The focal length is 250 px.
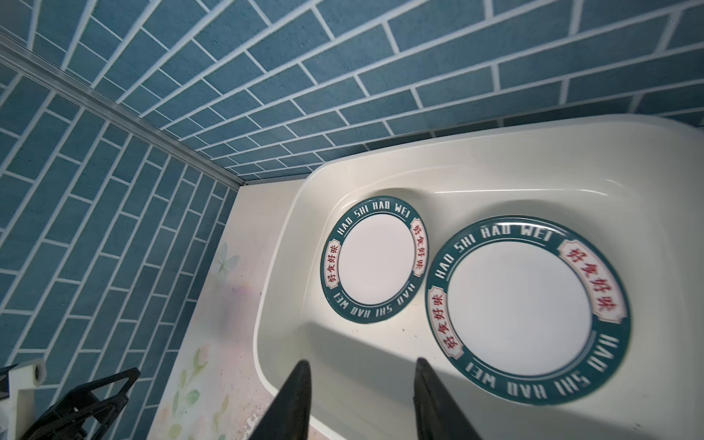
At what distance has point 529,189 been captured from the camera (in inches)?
12.15

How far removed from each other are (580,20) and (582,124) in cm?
8.1

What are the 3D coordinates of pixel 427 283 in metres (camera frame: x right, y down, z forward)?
(0.090, 0.067, 0.318)

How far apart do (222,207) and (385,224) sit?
574mm

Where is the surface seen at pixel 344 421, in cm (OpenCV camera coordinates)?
(-1.4, 20.0, 27.3)

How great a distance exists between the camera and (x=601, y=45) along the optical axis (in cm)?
22.6

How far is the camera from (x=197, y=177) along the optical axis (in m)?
0.688

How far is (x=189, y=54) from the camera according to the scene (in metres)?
0.353

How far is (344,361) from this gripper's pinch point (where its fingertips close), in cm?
30.5

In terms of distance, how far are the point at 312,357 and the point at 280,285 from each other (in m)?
0.118

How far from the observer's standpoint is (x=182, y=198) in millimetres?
660

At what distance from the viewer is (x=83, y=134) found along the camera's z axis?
1.684ft

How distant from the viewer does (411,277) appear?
0.331m

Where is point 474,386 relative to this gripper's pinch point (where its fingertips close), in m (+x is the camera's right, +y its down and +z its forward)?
(0.134, 0.117, 0.186)

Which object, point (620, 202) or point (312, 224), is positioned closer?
point (620, 202)

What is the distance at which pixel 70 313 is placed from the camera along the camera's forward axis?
1.663 ft

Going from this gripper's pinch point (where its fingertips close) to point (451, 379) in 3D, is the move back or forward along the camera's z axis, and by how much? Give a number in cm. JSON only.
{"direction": "forward", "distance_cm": 20.0}

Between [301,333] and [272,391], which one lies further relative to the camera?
[301,333]

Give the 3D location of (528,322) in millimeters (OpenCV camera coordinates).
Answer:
(187, 95, 270)

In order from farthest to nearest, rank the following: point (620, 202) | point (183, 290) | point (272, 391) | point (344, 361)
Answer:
1. point (183, 290)
2. point (344, 361)
3. point (272, 391)
4. point (620, 202)

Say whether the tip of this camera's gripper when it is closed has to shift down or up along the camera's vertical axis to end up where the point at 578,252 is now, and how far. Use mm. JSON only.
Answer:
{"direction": "up", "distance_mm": 28}

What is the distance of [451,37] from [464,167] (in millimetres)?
140

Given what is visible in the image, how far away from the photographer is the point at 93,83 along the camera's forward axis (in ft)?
1.583

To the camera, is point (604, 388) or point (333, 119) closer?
point (604, 388)

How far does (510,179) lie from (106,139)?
786 mm

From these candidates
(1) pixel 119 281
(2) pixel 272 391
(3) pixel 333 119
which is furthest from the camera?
(1) pixel 119 281

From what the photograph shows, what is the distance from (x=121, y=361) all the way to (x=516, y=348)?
2.614 feet
